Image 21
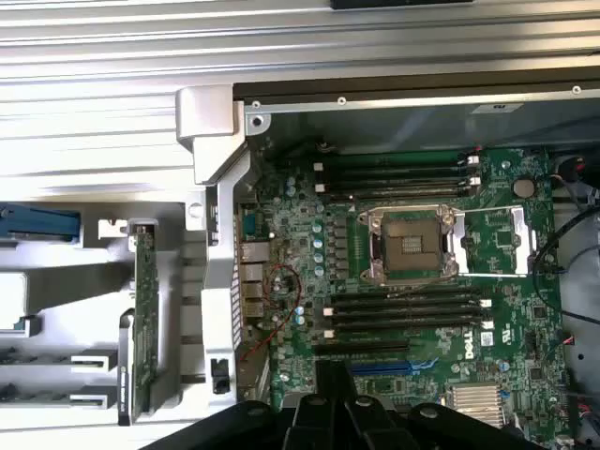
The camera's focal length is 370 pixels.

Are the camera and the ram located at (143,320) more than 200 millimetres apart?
Yes
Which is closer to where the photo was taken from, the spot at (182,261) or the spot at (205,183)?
The spot at (205,183)
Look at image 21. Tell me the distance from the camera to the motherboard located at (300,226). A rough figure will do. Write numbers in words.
Three hundred sixty-four millimetres
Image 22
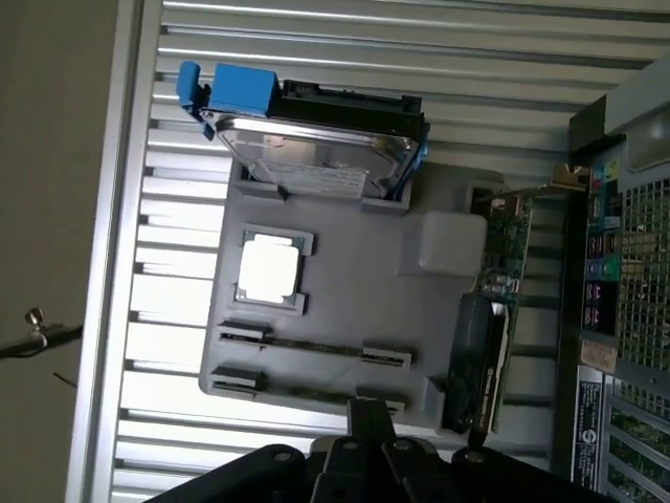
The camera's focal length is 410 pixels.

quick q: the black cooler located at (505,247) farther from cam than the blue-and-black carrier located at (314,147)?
Yes
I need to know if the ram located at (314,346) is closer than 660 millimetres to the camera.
Yes
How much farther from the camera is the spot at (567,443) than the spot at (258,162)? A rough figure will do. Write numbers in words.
Seventy millimetres
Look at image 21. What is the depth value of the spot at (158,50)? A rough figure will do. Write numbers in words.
Three hundred ninety-six millimetres
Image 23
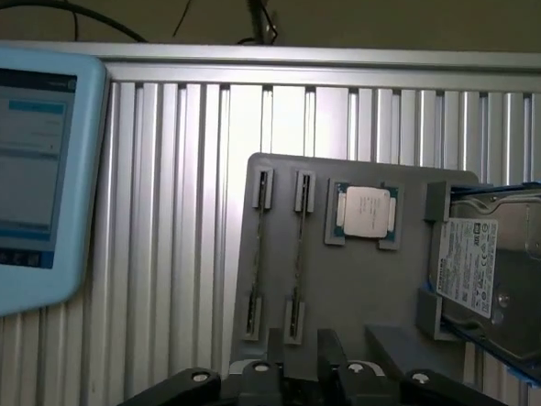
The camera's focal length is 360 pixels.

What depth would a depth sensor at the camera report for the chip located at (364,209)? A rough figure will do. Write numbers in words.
Three hundred eight millimetres
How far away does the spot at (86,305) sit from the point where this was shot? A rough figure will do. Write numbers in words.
Three hundred thirty-two millimetres
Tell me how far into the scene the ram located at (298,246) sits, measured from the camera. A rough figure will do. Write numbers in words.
Three hundred twenty millimetres
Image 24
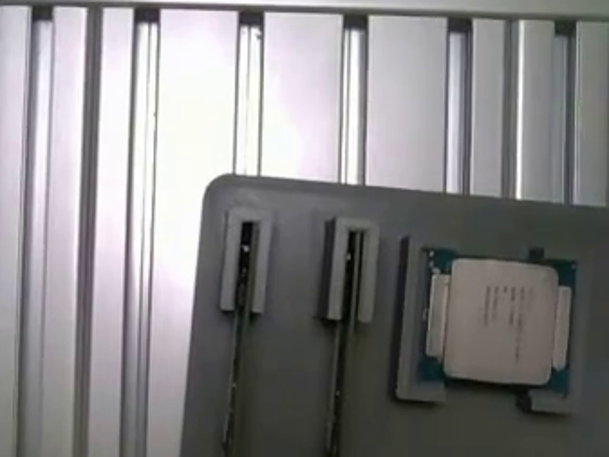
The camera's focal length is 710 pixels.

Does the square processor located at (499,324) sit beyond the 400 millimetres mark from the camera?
No
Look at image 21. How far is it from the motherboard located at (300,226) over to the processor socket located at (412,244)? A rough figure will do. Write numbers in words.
One hundred twelve millimetres
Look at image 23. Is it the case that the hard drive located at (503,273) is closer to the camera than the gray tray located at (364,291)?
Yes
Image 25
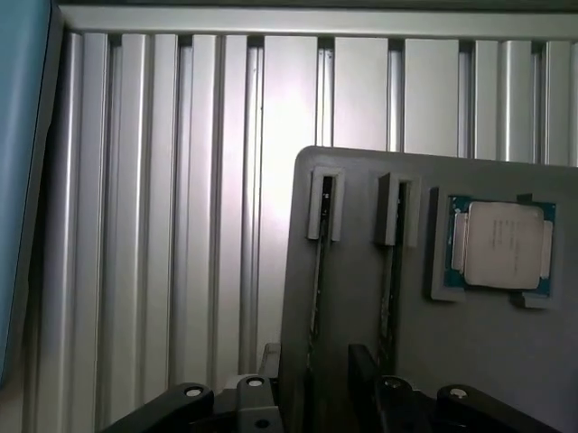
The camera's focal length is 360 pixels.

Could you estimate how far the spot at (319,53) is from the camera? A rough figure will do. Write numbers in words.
Two hundred two millimetres
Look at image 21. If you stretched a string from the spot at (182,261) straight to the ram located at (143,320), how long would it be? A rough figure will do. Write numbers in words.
Eighty-two millimetres
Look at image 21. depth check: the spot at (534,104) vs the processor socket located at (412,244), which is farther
The processor socket located at (412,244)
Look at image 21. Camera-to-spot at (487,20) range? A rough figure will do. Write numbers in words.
Three hundred eighty-seven millimetres
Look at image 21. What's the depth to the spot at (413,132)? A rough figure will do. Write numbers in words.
Three hundred eight millimetres
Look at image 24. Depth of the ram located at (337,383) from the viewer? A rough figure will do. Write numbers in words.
Two hundred fifty millimetres
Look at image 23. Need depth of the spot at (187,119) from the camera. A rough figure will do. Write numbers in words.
Three hundred thirty-four millimetres
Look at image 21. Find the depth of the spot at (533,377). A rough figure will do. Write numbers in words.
Three hundred fifty-five millimetres
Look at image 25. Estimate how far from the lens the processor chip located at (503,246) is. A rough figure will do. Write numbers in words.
One hundred seventy-four millimetres
